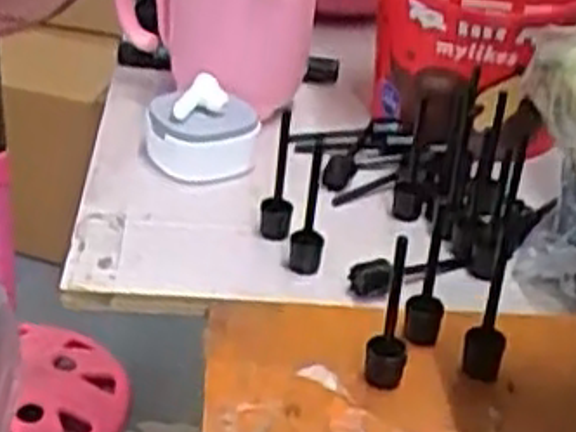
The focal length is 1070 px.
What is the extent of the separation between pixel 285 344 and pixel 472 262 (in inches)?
4.12

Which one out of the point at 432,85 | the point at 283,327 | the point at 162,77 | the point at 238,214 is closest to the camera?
the point at 283,327

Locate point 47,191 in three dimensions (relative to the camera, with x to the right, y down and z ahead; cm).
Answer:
(-36.6, -3.7, 161.1)

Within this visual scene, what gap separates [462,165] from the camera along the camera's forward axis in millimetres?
552

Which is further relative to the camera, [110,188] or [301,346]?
[110,188]

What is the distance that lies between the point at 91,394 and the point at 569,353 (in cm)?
104.5

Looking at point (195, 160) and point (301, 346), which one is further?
point (195, 160)

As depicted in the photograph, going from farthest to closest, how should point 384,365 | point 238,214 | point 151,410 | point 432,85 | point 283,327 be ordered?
point 151,410
point 432,85
point 238,214
point 283,327
point 384,365

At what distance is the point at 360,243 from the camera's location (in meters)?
0.522

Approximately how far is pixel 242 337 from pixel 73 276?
8.5 centimetres

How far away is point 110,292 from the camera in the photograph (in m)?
0.458

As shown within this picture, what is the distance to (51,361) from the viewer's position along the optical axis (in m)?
1.433

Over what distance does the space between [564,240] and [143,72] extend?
0.945ft

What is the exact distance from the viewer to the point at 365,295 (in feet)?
1.509

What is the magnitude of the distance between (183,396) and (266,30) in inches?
40.73

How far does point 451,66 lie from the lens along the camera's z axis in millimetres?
550

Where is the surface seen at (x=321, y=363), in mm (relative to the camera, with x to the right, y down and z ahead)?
(13, 57, 413)

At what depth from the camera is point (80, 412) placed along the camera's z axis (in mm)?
1383

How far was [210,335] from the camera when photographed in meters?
0.428

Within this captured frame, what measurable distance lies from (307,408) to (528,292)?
14.2 centimetres

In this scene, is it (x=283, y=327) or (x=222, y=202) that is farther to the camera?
(x=222, y=202)

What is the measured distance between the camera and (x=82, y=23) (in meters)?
1.415

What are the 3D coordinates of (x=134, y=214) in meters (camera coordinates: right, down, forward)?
(-0.073, -0.001, 0.506)
